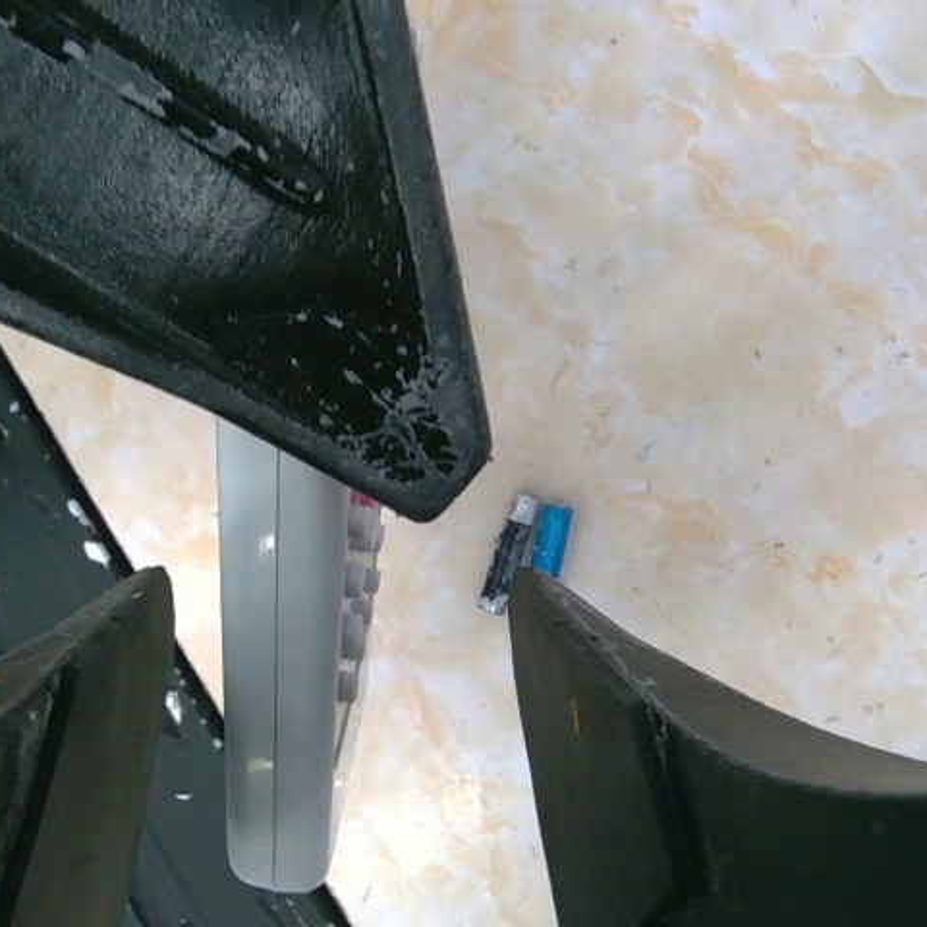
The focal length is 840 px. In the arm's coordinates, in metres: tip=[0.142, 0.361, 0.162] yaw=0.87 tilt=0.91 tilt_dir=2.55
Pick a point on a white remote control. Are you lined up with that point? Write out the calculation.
White remote control: at (304, 530)
Spot straight below the gripper: (341, 584)
Offset right in the image: about 0.002 m
Offset up in the image: about 0.011 m
Image right, in the arm's axes = (cos(yaw), sin(yaw)) = (cos(0.87), sin(0.87)) = (0.645, 0.764)
Image up, in the arm's axes = (-sin(yaw), cos(yaw)) = (-0.764, 0.645)
Move = offset right * image right + offset up * image up = 0.002 * (0.645, 0.764) + 0.011 * (-0.764, 0.645) = (-0.007, 0.009) m
New position = tip + move = (0.142, 0.361) + (-0.007, 0.009) = (0.135, 0.370) m
Length of the move = sqrt((-0.007)^2 + 0.009^2) = 0.011 m
Lined up (within 0.02 m)? 0.011 < 0.02, so yes
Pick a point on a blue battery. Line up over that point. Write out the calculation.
Blue battery: at (553, 530)
Spot straight below the gripper: (341, 584)
Offset right in the image: about 0.051 m
Offset up in the image: about 0.005 m
Image right, in the arm's axes = (cos(yaw), sin(yaw)) = (cos(0.87), sin(0.87)) = (0.645, 0.764)
Image up, in the arm's axes = (-sin(yaw), cos(yaw)) = (-0.764, 0.645)
Move = offset right * image right + offset up * image up = 0.051 * (0.645, 0.764) + 0.005 * (-0.764, 0.645) = (0.029, 0.042) m
New position = tip + move = (0.142, 0.361) + (0.029, 0.042) = (0.171, 0.403) m
Length of the move = sqrt(0.029^2 + 0.042^2) = 0.051 m
Lined up to begin with (within 0.02 m)? 0.051 >= 0.02, so no
